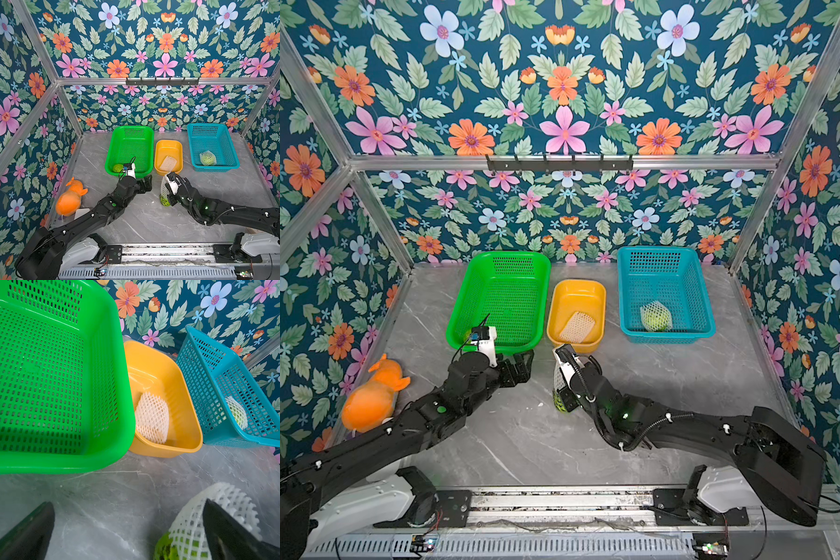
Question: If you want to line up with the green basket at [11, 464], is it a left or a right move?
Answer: From what I can see, left.

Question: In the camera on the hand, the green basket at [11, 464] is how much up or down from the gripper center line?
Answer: Moving 7 mm up aligns it.

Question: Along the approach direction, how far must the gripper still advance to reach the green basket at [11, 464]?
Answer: Estimated 29 mm.

